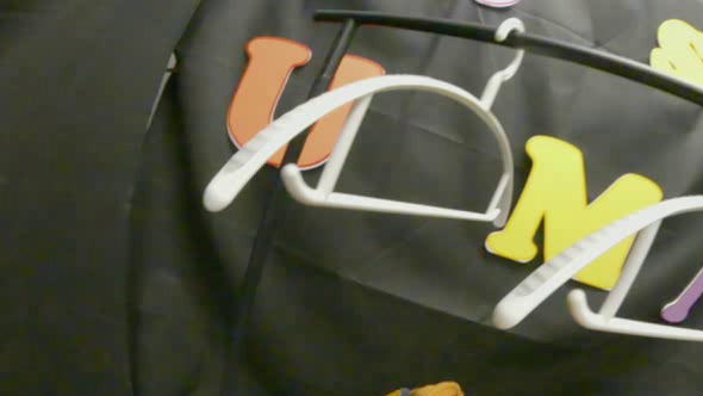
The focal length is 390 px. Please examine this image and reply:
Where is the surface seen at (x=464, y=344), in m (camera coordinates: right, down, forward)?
(0.225, 0.342, 0.708)

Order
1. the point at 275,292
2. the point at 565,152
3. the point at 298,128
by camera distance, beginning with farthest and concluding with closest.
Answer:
the point at 275,292, the point at 565,152, the point at 298,128

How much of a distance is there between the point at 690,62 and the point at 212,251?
120.2 cm

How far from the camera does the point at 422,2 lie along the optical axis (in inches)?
27.37

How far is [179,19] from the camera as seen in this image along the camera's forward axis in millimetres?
688

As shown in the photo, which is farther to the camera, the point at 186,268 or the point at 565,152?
the point at 186,268

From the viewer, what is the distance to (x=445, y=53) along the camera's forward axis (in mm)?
686

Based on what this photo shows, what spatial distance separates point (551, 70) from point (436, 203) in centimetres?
38.3

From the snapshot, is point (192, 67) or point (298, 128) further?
point (192, 67)

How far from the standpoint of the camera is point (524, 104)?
660 millimetres

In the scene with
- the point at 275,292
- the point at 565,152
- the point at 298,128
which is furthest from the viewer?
the point at 275,292

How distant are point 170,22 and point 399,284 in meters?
0.79

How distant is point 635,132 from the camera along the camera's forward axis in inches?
24.01

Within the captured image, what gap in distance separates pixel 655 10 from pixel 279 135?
97.4 centimetres

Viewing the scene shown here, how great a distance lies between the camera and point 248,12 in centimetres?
72.9

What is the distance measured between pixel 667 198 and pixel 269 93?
2.835 feet

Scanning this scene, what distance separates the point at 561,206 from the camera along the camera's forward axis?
0.64m

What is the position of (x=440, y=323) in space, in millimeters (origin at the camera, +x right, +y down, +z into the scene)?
(173, 287, 712)

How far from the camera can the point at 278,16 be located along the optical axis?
0.74 m

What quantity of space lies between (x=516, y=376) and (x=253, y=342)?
610mm

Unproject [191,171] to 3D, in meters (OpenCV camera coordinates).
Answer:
(-0.348, -0.070, 0.774)

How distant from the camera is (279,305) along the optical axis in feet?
2.55
